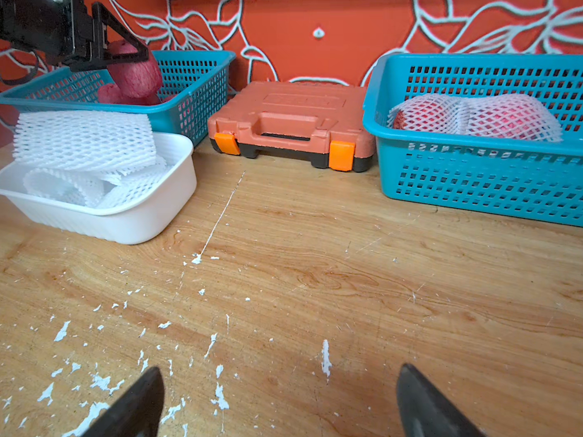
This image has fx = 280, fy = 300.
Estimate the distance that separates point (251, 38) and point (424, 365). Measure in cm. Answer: 57.5cm
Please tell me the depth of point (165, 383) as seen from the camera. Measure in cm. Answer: 22.7cm
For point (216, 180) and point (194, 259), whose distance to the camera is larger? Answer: Point (216, 180)
